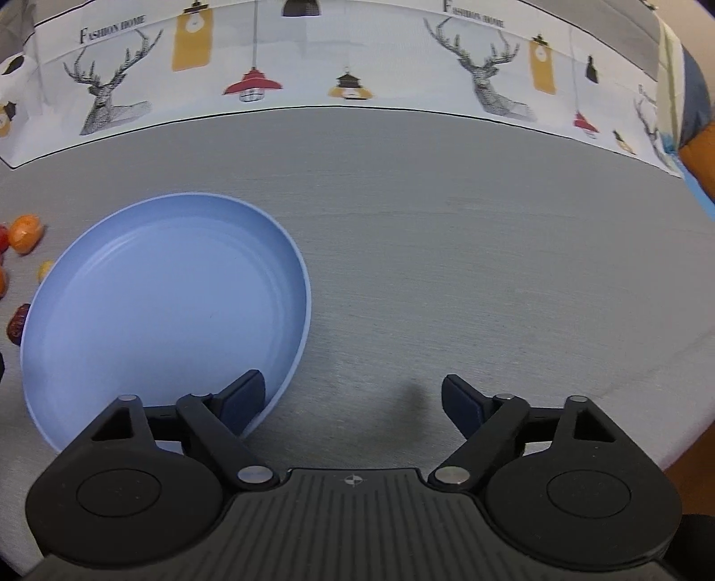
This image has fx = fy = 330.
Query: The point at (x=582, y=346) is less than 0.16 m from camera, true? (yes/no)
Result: no
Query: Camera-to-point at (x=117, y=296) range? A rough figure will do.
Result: The camera is 0.18 m from the point at (x=117, y=296).
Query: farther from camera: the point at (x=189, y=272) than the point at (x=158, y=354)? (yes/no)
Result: yes
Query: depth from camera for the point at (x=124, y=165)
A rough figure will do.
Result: Depth: 0.27 m.
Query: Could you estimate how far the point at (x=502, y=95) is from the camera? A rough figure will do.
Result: Roughly 0.47 m from the viewpoint.
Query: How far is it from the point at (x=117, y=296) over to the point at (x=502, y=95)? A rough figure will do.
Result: That's roughly 0.62 m.
